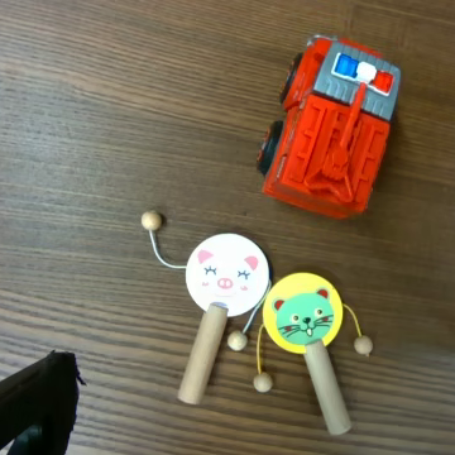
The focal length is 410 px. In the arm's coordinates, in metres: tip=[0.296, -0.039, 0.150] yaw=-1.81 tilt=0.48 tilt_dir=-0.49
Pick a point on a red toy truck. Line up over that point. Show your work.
Red toy truck: at (334, 127)
Going straight down, the gripper lands at: (241, 286)
Gap right in the picture: about 0.040 m
Gap up in the picture: about 0.083 m
Picture right, in the arm's axes = (cos(yaw), sin(yaw)) = (cos(-1.81), sin(-1.81)) = (-0.237, -0.972)
Picture up, in the arm's axes = (-sin(yaw), cos(yaw)) = (0.972, -0.237)
Move = gap right * picture right + gap up * picture up = 0.040 * (-0.237, -0.972) + 0.083 * (0.972, -0.237) = (0.071, -0.059) m
Target = tip + move = (0.296, -0.039) + (0.071, -0.059) = (0.367, -0.098) m
Length of the move = sqrt(0.071^2 + (-0.059)^2) = 0.092 m
Lined up already (within 0.02 m)? 0.092 >= 0.02, so no
